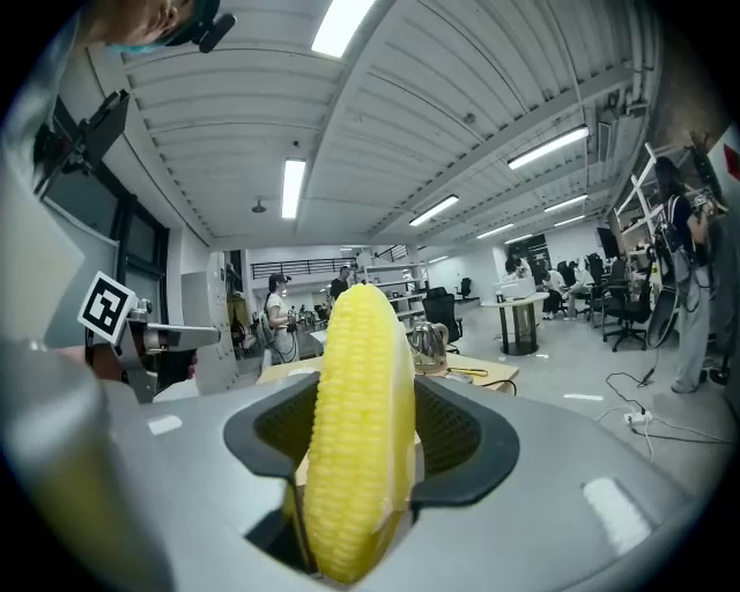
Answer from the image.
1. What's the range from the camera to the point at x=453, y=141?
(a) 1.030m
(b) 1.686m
b
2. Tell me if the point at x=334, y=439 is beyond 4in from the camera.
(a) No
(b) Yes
a
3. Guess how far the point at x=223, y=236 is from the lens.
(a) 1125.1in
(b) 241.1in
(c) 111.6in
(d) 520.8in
c
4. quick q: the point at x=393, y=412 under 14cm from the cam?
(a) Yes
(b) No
a
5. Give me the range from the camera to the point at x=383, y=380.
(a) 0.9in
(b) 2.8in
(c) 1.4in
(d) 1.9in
b
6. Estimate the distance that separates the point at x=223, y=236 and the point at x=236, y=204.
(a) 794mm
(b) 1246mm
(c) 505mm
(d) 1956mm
b
